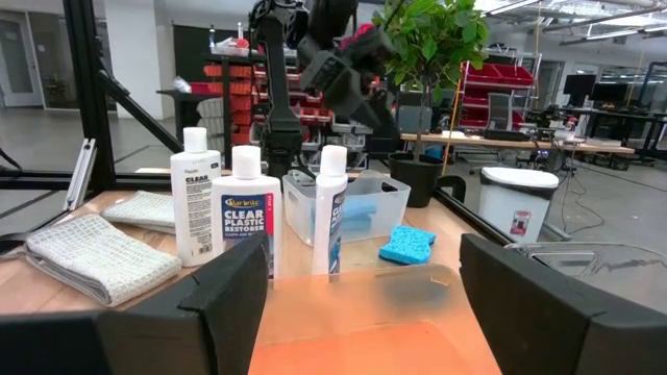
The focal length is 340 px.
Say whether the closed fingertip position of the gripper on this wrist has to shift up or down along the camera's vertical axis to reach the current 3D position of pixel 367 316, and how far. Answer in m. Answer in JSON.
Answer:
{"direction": "down", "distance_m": 0.111}

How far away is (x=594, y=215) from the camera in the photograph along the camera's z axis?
3310 mm

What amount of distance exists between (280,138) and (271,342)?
1.484 feet

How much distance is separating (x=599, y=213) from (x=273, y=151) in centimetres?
389.8

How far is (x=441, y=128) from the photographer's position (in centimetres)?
261.6

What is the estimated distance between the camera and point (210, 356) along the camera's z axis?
6.6 centimetres

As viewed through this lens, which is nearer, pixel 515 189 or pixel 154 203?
pixel 154 203

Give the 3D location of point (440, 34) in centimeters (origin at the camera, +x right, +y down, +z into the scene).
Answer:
(19.3, -28.7, 61.3)

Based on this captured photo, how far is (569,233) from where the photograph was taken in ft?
9.379

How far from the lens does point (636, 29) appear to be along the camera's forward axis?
474.7 centimetres

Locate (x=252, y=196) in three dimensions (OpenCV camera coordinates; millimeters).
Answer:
(-78, 5, 320)

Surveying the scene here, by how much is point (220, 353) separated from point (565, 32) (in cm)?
643.6

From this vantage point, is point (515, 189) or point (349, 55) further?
point (515, 189)

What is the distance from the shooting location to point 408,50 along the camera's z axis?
0.620 meters

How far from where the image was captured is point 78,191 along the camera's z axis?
611 mm

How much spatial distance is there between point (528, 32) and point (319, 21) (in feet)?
19.355

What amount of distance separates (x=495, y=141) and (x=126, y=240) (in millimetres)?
2521

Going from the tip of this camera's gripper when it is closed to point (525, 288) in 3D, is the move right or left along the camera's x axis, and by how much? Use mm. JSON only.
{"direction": "right", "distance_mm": 32}

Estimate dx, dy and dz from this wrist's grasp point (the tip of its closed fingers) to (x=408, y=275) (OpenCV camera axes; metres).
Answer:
(0.064, 0.068, 0.235)

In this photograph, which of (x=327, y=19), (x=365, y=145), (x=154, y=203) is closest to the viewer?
(x=327, y=19)

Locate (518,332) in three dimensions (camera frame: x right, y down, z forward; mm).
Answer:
(43, 33, 78)

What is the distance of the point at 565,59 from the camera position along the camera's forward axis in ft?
16.543

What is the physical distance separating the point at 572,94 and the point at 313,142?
175.99 inches

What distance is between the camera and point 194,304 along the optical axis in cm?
6.1

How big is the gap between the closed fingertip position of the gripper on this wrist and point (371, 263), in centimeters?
38.9

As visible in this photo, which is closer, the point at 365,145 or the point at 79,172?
the point at 79,172

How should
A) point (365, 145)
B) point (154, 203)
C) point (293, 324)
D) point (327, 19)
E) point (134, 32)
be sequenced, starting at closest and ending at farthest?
point (293, 324) < point (327, 19) < point (154, 203) < point (365, 145) < point (134, 32)
